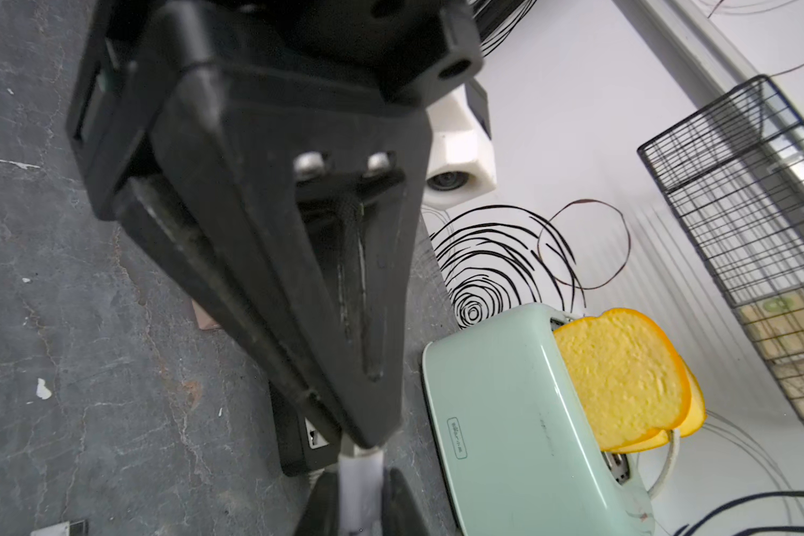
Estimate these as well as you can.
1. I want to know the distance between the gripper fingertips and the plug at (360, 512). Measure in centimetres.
The gap is 0.9cm.
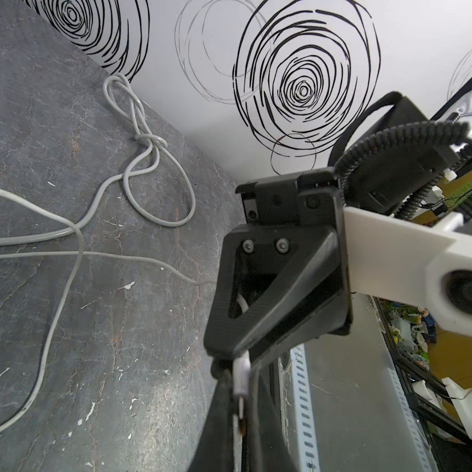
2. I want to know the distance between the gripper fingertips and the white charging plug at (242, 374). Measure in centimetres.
The gap is 0.6cm.
